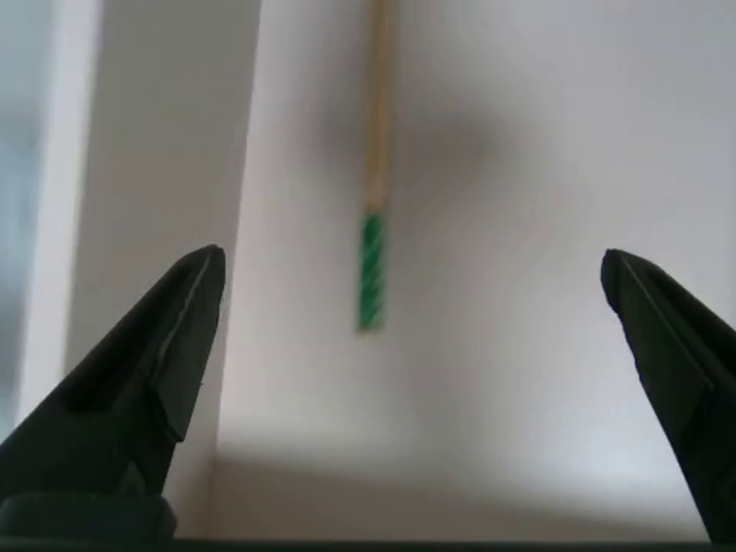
The surface at 98,186 to the surface at 683,275, how far? 11.9 inches
What's the z-distance of the surface at 220,132 from the camera? 11.4 inches
How far is the surface at 388,289 from where the picture was taken? 12.3 inches
i need the depth for the surface at 298,457 12.8 inches
Please determine how far apart the surface at 699,46 and the surface at 388,289 are. 8.9 inches
